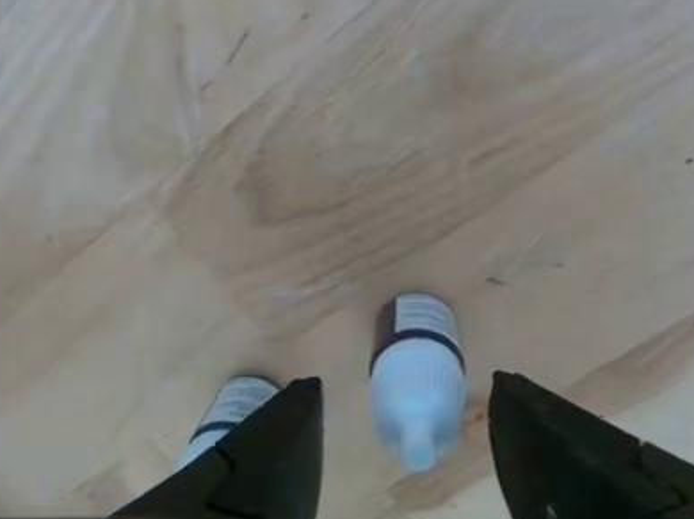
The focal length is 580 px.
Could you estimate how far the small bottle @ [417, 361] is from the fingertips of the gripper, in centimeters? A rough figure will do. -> 1 centimeter
